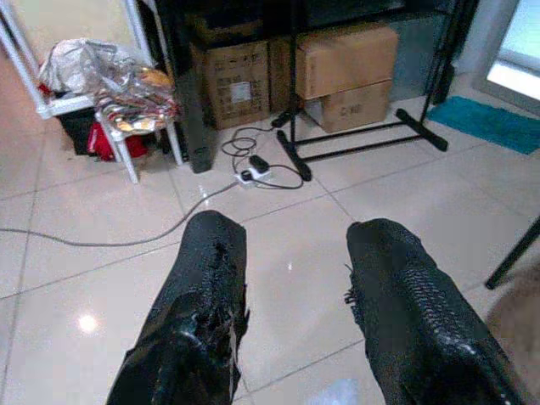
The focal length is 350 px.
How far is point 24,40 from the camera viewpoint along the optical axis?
1349mm

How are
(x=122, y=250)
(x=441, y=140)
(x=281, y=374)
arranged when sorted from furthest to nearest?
(x=441, y=140)
(x=122, y=250)
(x=281, y=374)

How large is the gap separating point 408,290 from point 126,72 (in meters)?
1.280

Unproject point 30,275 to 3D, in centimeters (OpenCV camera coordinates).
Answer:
(-73.8, 22.5, 106.3)

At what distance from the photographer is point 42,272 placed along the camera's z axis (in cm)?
106.9

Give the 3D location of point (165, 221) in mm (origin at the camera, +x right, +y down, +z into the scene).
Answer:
(-361, 65, 1197)

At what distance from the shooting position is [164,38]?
3.529ft

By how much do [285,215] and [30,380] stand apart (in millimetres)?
823

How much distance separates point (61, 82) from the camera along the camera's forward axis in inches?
54.26

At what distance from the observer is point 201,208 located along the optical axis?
48.53 inches

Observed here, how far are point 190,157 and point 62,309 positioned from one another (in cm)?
66.5

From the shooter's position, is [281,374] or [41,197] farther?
[41,197]

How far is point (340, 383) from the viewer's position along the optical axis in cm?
46.9

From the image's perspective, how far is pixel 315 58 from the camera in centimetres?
130.6

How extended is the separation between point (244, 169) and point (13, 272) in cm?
84.3

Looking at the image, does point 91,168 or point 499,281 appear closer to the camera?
point 499,281

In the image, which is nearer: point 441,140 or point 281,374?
point 281,374

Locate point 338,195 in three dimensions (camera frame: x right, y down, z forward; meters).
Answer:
(0.246, -0.024, 1.245)

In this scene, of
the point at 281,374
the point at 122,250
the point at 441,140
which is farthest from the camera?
the point at 441,140

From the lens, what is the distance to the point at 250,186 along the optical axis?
130.9cm

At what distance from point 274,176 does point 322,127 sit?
0.399 meters

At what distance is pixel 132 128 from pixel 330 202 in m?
0.741

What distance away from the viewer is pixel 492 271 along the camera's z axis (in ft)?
3.200
